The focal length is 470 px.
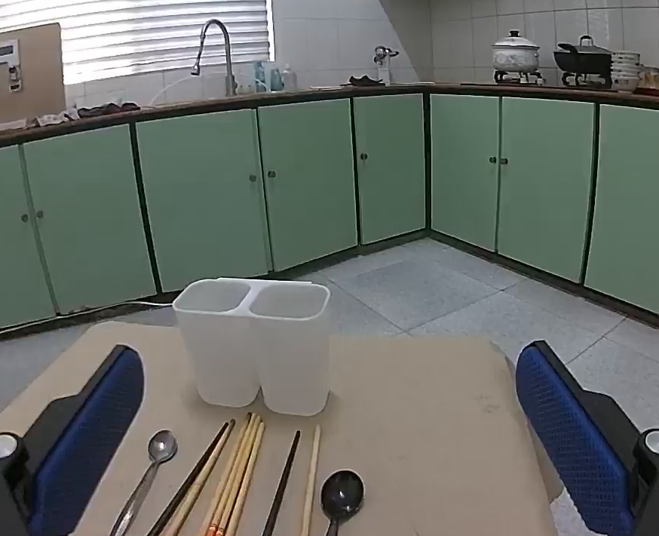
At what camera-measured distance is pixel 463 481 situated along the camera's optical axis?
36.5 cm

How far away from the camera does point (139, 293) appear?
1.763 meters

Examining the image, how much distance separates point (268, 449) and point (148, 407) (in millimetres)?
156

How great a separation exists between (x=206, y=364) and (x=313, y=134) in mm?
1585

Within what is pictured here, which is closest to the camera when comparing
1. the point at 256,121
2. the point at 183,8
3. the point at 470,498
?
the point at 470,498

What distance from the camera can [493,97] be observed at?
1773 millimetres

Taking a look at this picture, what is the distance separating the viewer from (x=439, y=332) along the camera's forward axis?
1557mm

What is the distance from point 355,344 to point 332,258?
1.649 m

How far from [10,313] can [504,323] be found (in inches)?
73.78

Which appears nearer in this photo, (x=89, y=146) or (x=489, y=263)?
(x=89, y=146)

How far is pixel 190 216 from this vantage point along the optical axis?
5.758ft

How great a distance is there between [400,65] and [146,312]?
2058 millimetres

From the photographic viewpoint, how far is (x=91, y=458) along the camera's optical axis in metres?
0.087

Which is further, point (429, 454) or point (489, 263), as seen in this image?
point (489, 263)

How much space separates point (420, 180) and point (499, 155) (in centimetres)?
52.2

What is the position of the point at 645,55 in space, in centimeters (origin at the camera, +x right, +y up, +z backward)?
(140.4, 88.4, -152.4)

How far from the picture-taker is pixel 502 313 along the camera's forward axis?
1630 mm

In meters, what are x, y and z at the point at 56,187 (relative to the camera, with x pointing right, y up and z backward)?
(-1.006, 0.269, -1.472)

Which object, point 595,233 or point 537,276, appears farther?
point 537,276

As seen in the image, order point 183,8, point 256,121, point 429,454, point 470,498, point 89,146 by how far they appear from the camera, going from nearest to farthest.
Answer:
point 470,498, point 429,454, point 89,146, point 256,121, point 183,8

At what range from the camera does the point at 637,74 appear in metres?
1.277

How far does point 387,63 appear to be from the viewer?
8.443ft

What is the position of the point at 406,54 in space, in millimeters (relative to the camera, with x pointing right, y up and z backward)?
(488, 1318, -2643)
